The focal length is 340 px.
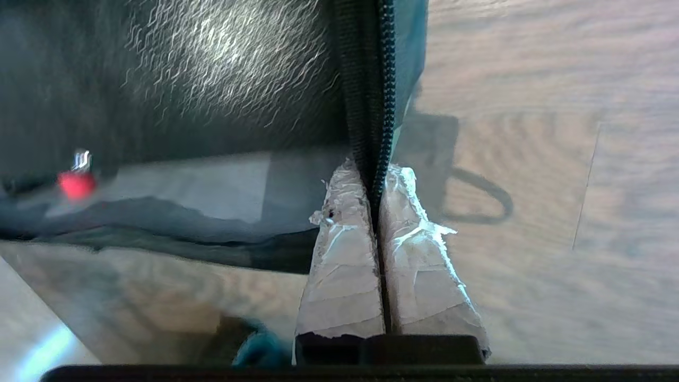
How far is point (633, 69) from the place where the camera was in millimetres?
196

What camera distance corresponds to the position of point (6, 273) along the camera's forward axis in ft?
1.663

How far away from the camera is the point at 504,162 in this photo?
0.245m

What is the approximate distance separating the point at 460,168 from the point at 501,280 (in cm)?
12.5

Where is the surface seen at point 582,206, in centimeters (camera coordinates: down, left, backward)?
(1.0, -18.3, -25.0)

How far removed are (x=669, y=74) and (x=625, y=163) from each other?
0.059 meters

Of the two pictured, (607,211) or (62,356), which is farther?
(62,356)

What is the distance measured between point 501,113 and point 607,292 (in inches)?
7.79

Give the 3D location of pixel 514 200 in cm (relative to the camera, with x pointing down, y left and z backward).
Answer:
(0.5, -13.6, -26.0)

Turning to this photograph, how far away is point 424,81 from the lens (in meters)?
0.227

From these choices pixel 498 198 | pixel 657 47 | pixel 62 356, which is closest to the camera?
pixel 657 47

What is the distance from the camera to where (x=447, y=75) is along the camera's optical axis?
0.727ft

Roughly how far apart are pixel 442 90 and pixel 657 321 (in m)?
0.288

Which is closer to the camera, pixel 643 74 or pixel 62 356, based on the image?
pixel 643 74

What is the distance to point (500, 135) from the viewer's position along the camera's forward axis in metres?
0.235

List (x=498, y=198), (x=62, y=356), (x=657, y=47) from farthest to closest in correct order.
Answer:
(x=62, y=356) → (x=498, y=198) → (x=657, y=47)

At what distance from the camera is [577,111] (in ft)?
0.705

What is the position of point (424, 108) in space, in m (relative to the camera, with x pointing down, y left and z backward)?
(-0.060, -0.060, -0.237)

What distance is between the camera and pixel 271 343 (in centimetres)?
43.8

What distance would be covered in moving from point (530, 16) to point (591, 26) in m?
0.033

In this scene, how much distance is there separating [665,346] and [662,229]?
0.146 m

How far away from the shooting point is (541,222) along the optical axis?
0.871 ft
